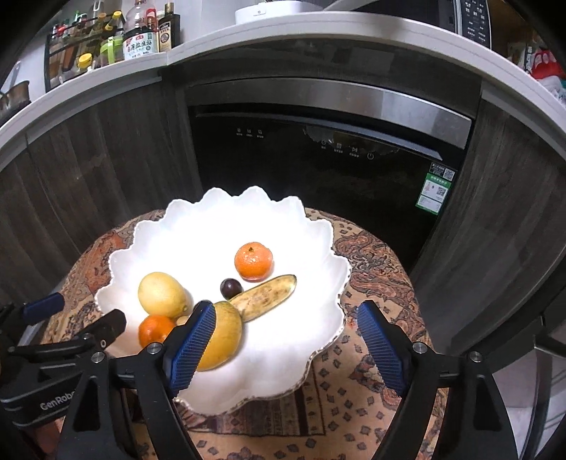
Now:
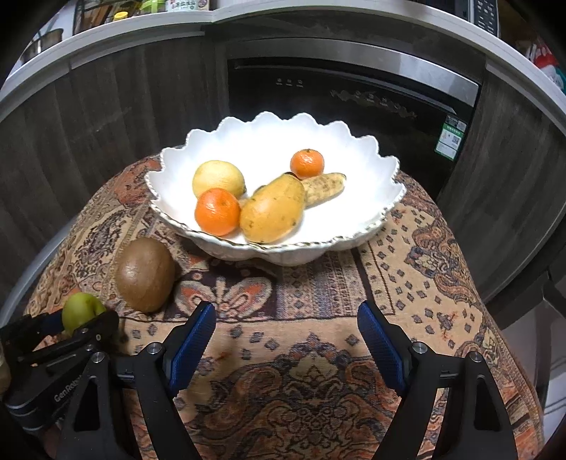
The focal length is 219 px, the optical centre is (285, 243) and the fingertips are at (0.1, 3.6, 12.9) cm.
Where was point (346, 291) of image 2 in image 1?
[279, 413]
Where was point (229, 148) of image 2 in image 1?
[178, 237]
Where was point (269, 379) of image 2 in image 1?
out of view
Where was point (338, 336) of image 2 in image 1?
[266, 451]
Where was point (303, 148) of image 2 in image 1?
[249, 239]
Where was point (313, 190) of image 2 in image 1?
[251, 307]
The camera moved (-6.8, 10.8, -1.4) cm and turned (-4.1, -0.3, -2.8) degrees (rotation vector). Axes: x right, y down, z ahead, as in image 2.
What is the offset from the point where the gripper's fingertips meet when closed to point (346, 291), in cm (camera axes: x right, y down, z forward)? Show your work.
Match in image 1: (279, 413)
Lens distortion: too large to triangulate
Estimated depth ≈ 18.9 cm
Right of the camera ≈ 5.4 cm
Down from the camera ≈ 4.3 cm
Offset = (right, down, depth) - fingertips = (5.4, 4.3, 18.9) - (0.1, 3.6, 12.9) = (5.3, 0.7, 6.0) cm
Would closing now pinch that exact spot? no
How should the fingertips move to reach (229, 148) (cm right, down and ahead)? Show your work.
Match in image 1: (178, 237)
Lens distortion: too large to triangulate
Estimated depth ≈ 30.0 cm
Right of the camera ≈ -8.5 cm
Down from the camera ≈ -14.3 cm
Offset = (right, down, depth) - fingertips = (-8.5, -14.3, 30.0) - (0.1, 3.6, 12.9) = (-8.6, -17.9, 17.1) cm
Would closing now pinch that exact spot? no
